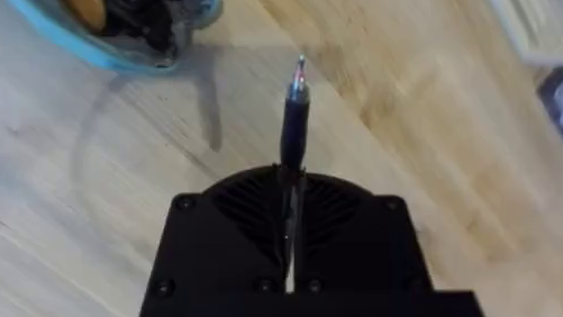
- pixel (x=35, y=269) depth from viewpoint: 348 mm
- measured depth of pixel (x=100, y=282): 365 mm
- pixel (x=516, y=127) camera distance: 435 mm
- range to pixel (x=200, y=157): 359 mm
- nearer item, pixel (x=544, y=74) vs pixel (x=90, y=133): Pixel (x=90, y=133)
